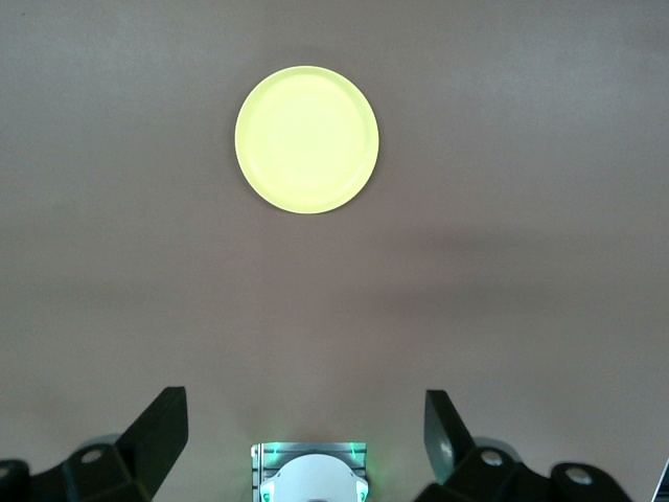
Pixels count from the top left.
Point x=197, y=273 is 0 mm above the table.
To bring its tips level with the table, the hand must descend 415 mm.
